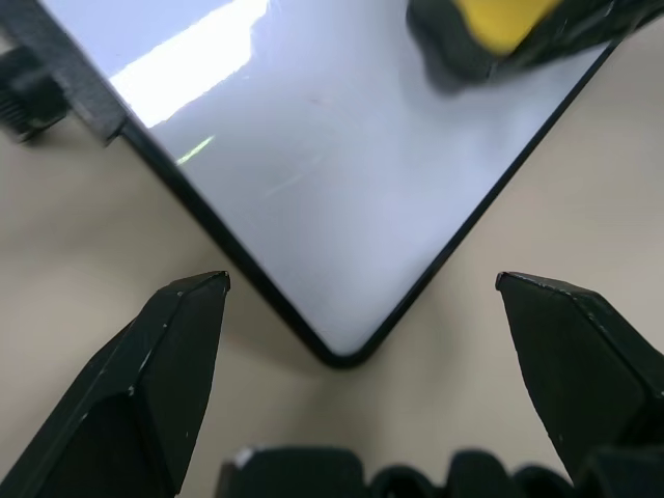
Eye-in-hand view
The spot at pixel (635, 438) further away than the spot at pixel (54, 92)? no
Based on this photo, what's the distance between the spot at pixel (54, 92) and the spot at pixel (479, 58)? roughly 11.1 cm
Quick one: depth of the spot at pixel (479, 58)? roughly 12.0 cm
